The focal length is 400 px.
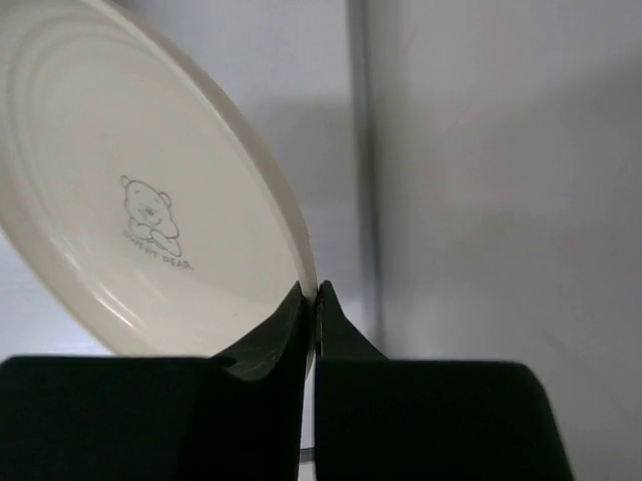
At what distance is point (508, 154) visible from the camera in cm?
18.6

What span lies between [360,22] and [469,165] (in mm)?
241

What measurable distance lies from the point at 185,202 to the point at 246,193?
0.03 meters

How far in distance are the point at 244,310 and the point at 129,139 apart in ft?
0.28

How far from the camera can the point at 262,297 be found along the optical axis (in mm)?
168

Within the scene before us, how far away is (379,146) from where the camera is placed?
0.37 m

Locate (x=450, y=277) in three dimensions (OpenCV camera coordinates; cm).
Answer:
(7.9, 2.6, 25.8)

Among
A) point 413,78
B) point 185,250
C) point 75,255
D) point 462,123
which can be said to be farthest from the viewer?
point 413,78

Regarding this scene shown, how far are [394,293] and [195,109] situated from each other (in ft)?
0.91

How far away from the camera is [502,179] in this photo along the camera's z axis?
0.19 metres

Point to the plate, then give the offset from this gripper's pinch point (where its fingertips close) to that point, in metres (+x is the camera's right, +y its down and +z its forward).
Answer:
(140, 200), offset (-0.076, -0.035, 0.021)

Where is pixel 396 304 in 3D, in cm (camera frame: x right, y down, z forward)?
(6.3, 6.3, 37.5)

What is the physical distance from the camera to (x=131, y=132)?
6.04 inches

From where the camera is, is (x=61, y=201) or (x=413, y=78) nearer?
(x=61, y=201)

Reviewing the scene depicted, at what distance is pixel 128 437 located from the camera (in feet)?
0.10

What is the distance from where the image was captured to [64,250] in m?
0.20

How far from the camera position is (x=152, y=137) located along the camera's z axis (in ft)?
0.49

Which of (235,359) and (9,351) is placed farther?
(9,351)
